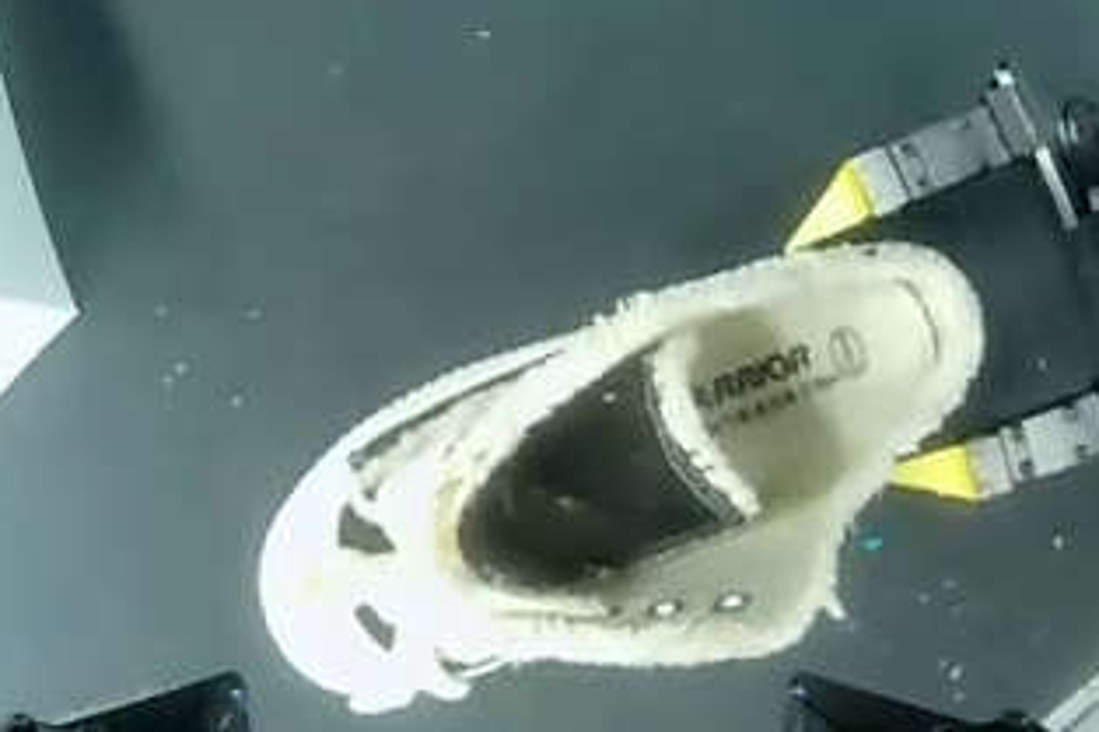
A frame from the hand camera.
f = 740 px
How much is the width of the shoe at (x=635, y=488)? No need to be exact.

82 millimeters

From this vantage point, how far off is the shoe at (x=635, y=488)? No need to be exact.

191 millimeters

